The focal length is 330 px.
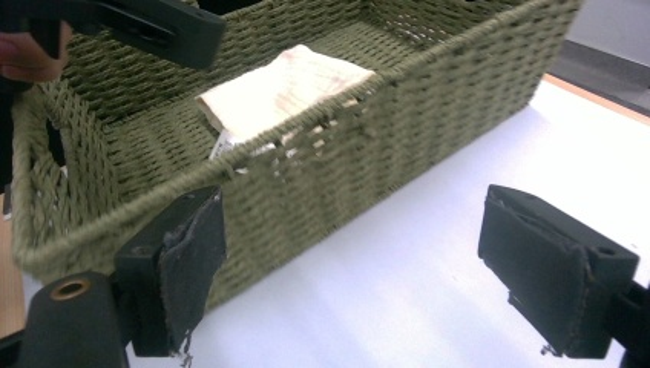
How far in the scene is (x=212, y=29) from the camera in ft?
0.447

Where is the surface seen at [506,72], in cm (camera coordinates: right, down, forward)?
(14.0, -8.5, 25.4)

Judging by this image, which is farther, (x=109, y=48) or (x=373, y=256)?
(x=109, y=48)

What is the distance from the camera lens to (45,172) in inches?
6.87

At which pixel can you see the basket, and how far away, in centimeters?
(368, 144), 20.8 centimeters

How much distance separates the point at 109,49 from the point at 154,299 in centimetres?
34.0

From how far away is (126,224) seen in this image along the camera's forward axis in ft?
0.455

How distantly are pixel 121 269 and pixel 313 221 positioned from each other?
167 millimetres

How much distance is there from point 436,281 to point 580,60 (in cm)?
164.1

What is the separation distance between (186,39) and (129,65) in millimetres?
249

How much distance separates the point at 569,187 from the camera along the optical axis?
0.264 m

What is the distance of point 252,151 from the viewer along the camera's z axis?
15.4cm

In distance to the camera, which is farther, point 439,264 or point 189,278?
point 439,264

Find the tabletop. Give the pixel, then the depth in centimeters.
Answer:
[428,230], 25.0 centimeters

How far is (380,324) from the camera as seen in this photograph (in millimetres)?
211

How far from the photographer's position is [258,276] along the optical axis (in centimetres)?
22.8

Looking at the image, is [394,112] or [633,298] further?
[394,112]

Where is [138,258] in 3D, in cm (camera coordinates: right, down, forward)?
(-3.4, 1.4, 6.1)

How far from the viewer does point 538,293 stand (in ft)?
0.242
